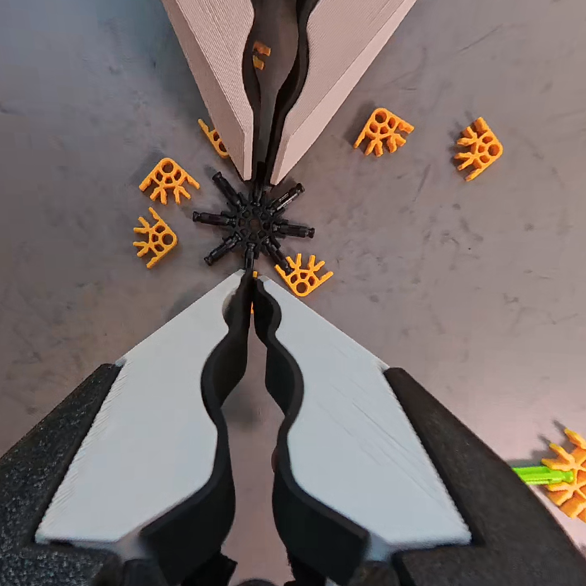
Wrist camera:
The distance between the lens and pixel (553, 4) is 164 millimeters.
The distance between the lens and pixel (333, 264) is 160 millimeters.
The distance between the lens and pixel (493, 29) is 162 millimeters.
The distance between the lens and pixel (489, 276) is 167 millimeters.
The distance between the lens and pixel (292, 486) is 69 millimeters.
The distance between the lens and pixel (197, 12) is 108 millimeters.
